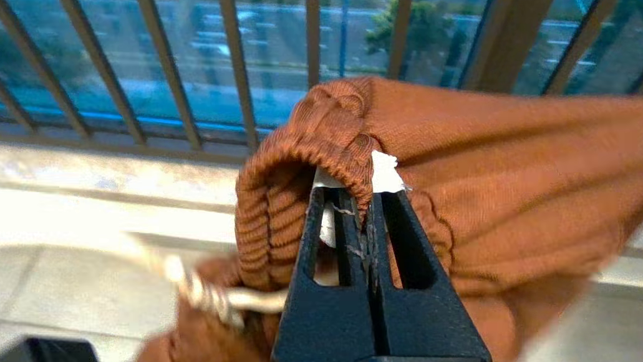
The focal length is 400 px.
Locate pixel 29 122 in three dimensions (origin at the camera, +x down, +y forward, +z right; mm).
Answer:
(-139, 942, -694)

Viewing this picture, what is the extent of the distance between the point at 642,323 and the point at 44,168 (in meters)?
1.49

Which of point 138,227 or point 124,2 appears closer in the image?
point 124,2

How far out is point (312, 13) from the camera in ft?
1.94

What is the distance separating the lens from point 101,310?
976 millimetres

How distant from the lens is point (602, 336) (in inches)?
38.33

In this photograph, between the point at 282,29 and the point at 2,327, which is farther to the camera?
the point at 2,327

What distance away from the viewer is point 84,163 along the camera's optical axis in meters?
0.92

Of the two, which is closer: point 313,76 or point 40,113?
point 313,76

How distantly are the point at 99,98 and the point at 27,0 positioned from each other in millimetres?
228

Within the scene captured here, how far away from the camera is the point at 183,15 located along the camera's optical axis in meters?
0.66

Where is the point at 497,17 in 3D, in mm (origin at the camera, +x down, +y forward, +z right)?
(-226, 550, 244)

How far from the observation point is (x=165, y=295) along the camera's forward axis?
3.272 feet

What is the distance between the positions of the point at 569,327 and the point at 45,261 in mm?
1355

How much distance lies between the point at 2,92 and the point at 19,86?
0.123 ft

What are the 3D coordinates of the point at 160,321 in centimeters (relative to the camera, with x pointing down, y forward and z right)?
(33.7, 95.9, -38.6)

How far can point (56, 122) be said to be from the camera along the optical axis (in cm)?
94.9

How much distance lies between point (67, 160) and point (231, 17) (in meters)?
0.58

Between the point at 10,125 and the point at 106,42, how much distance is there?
458 millimetres

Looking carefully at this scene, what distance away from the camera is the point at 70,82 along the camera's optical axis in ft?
2.75

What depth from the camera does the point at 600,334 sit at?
3.201ft
